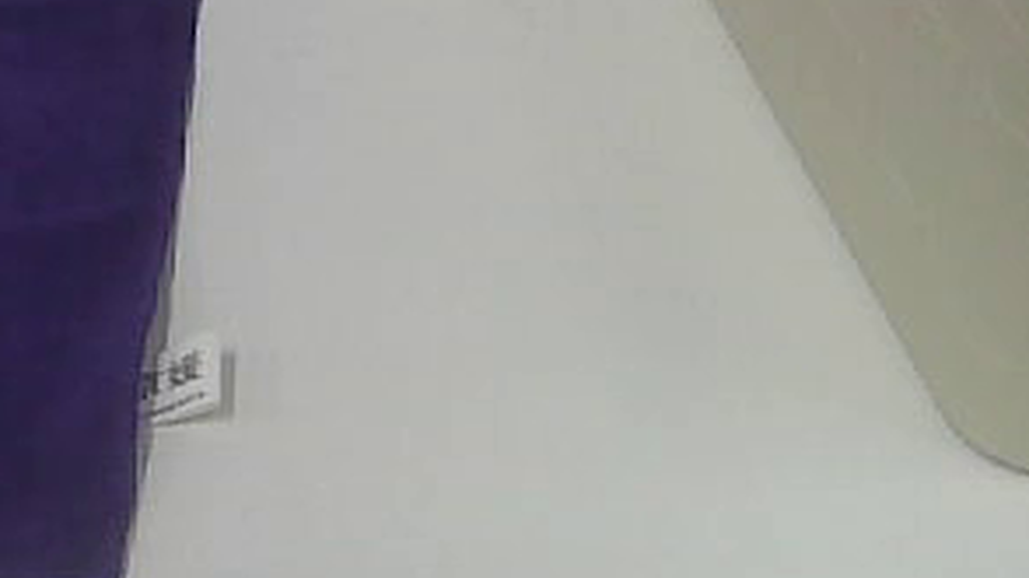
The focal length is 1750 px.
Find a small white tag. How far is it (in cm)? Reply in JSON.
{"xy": [183, 383], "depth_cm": 46.0}
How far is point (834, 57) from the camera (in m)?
0.478
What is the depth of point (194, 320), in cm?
47.6
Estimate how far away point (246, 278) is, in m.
0.487
